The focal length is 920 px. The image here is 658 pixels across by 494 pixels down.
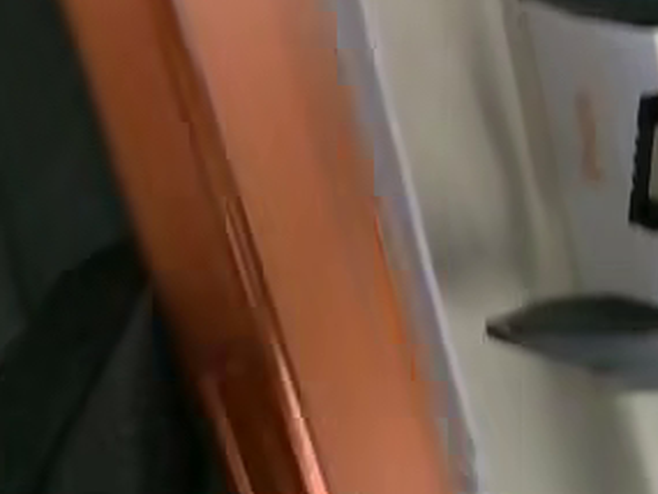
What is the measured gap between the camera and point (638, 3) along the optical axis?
214mm

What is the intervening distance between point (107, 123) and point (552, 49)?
27.6 cm

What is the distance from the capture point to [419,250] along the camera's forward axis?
20.4 cm

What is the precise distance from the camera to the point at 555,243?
30.5 cm

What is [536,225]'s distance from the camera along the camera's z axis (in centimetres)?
29.1

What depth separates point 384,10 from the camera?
210mm

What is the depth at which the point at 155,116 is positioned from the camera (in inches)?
2.78

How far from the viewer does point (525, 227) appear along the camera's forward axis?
11.12 inches

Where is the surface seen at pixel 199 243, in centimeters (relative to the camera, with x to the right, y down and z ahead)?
(-1.0, 0.0, 7.2)

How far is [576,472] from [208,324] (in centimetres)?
24.1

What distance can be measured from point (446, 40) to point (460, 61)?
0.036 ft

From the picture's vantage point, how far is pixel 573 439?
0.955 ft

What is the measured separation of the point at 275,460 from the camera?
0.076 m

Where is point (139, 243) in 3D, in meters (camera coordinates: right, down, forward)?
(-0.015, 0.000, 0.074)

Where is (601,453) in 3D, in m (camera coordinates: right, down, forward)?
(0.095, 0.072, 0.313)
